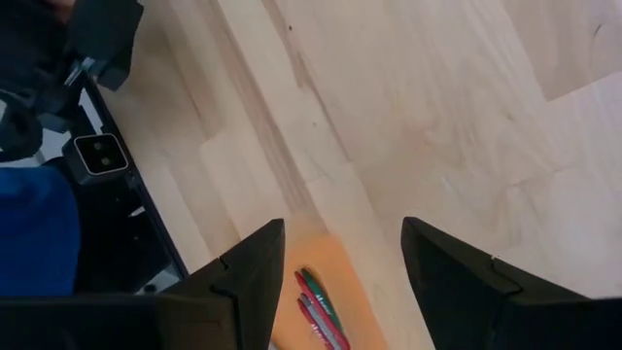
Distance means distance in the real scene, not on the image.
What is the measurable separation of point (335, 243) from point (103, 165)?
253 millimetres

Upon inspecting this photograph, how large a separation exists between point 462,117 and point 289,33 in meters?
0.15

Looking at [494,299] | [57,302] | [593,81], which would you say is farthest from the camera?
[593,81]

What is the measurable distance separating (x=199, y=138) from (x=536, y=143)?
284 mm

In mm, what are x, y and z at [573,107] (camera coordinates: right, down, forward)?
(166, -44, 199)

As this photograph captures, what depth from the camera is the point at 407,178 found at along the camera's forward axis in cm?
24.6

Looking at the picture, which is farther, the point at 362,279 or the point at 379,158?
the point at 362,279

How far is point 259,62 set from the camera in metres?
0.27

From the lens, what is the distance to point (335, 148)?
263 millimetres

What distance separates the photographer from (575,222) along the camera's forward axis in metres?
0.21

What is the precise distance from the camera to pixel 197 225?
338mm

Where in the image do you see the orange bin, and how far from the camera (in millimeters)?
[291, 321], 315 millimeters

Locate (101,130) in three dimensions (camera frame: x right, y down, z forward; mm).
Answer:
(-239, -51, 351)

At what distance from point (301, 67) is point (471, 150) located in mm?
147

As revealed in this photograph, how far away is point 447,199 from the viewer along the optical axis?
239 mm

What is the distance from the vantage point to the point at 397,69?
0.23 m

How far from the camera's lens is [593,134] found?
19.8 cm

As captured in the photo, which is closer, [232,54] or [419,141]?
[419,141]
